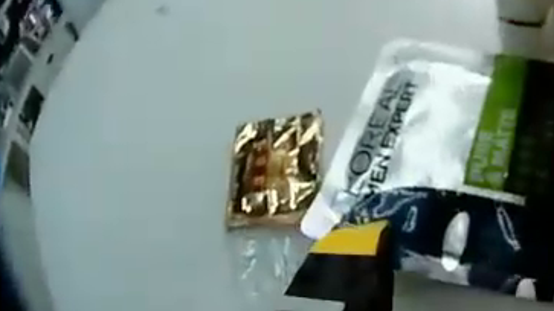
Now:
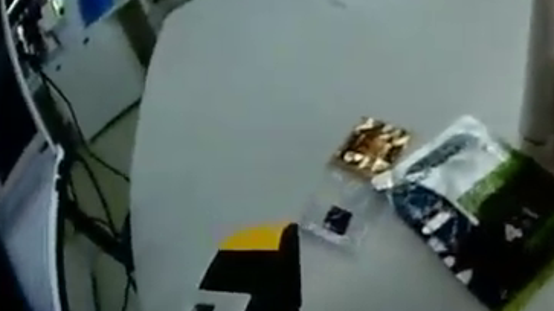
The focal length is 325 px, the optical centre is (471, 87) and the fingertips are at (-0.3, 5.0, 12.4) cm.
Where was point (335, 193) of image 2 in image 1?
[260, 280]
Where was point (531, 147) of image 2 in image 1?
[525, 35]
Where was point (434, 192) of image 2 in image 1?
[412, 191]
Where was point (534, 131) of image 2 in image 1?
[530, 6]
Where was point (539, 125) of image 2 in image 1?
out of view
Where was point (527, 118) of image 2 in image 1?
out of view
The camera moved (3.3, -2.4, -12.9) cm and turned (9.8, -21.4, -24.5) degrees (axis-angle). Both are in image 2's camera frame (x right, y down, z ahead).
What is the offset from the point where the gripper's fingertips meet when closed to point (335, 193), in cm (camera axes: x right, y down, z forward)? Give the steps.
Same point in image 1: (260, 280)
Lens distortion: noticeable, but triangulation still works here
Corrected for the turn = (260, 280) rotated by (-9.8, 21.4, 24.5) degrees = (329, 241)
Disparity in y = 241 - 193 = 48 px
Pixels from centre = 241 - 87 = 154 px
Depth = (focal length * move down - pixels from centre * move ahead) / disparity = (325 * (-2.4) - 154 * (-12.9)) / 48 = (-780 - (-1986.6)) / 48 = 1206.6 / 48 = 25.1 cm
Right of the camera: about -11.7 cm
Down from the camera: about 9.1 cm
From the fingertips = (right, down, depth) - fingertips = (-11.7, 9.1, 25.1) - (-0.3, 5.0, 12.4) = (-11.4, 4.1, 12.7) cm
Would the fingertips close on that exact spot? no
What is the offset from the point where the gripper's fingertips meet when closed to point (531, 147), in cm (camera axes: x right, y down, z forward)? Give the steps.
Same point in image 1: (525, 35)
Lens distortion: small
Corrected for the turn = (525, 35) rotated by (-9.8, 21.4, 24.5) degrees = (668, 146)
Disparity in x = 668 - 531 = 137 px
Pixels from centre = 668 - 471 = 197 px
Depth = (focal length * move right - pixels from centre * move ahead) / disparity = (325 * 3.3 - 197 * (-12.9)) / 137 = (1072.5 - (-2541.3)) / 137 = 3613.8 / 137 = 26.4 cm
Right of the camera: about 5.1 cm
Down from the camera: about 5.0 cm
From the fingertips = (right, down, depth) - fingertips = (5.1, 5.0, 26.4) - (-0.3, 5.0, 12.4) = (5.4, 0.0, 14.0) cm
Would the fingertips close on that exact spot? no
